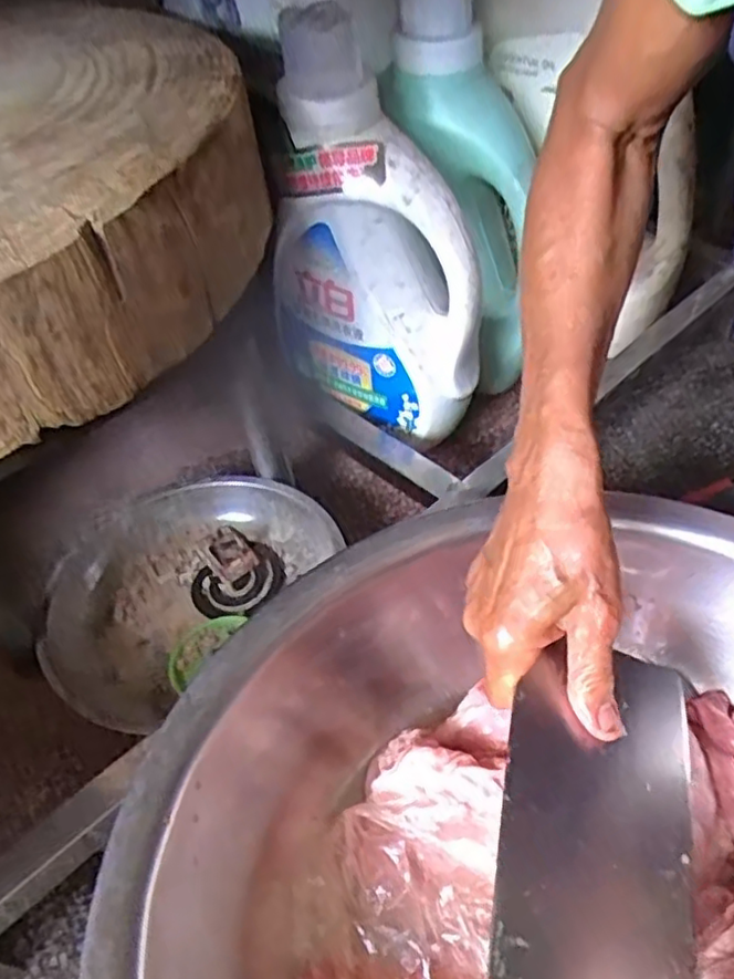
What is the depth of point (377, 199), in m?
0.47
